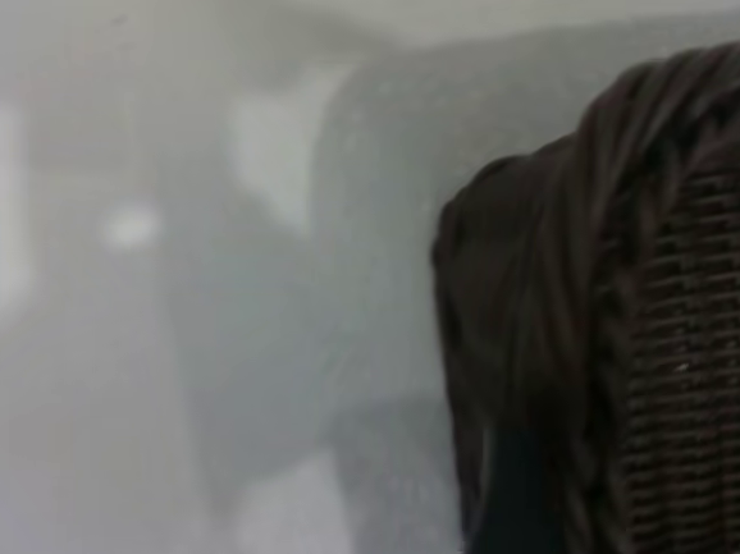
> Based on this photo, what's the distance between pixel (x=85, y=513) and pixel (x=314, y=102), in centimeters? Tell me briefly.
I'd say 11.6 centimeters.
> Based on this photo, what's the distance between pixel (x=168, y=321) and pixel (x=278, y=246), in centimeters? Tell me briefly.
I'd say 3.3 centimeters.
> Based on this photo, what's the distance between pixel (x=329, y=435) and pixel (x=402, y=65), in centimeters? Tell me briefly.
I'd say 10.1 centimeters.
